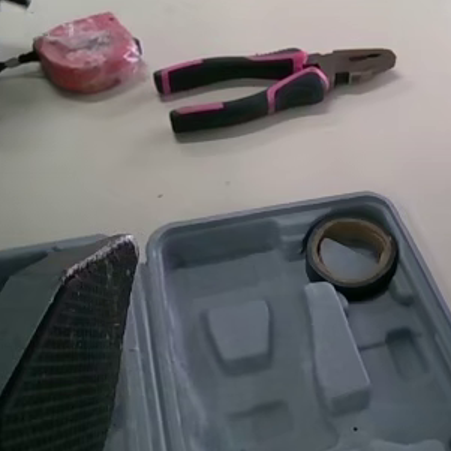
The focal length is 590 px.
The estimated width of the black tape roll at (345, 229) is 4.4 cm.
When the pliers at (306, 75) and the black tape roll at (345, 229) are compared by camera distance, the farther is the pliers.
